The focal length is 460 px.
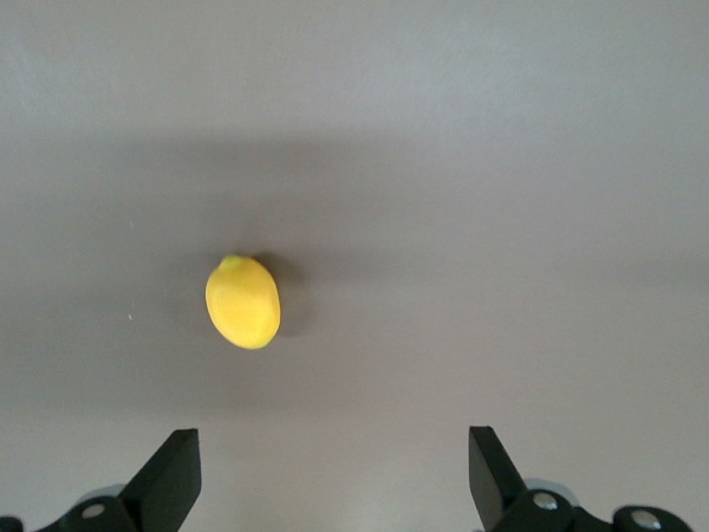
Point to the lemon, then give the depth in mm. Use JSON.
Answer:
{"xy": [244, 304], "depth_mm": 408}

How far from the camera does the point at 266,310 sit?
41.6 centimetres

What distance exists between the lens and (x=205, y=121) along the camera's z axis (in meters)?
0.408

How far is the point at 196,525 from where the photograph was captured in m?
0.559

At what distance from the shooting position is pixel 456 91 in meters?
0.392

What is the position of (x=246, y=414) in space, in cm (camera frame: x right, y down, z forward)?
(-11.9, 16.4, 50.5)

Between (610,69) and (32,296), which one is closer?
(610,69)

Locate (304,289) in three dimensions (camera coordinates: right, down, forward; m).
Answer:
(-0.050, 0.023, 0.456)

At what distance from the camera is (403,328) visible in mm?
465

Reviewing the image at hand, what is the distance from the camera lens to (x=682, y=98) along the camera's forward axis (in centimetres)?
38.5

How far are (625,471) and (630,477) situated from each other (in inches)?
0.45

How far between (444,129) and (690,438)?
43.8 cm

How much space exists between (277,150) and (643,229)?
1.147ft

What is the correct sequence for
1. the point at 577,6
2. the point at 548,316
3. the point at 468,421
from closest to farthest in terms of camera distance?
the point at 577,6
the point at 548,316
the point at 468,421

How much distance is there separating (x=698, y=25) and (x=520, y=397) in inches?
14.73

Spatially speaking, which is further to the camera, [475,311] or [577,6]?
[475,311]

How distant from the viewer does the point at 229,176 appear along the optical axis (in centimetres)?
42.3

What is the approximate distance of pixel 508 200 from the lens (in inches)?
16.51
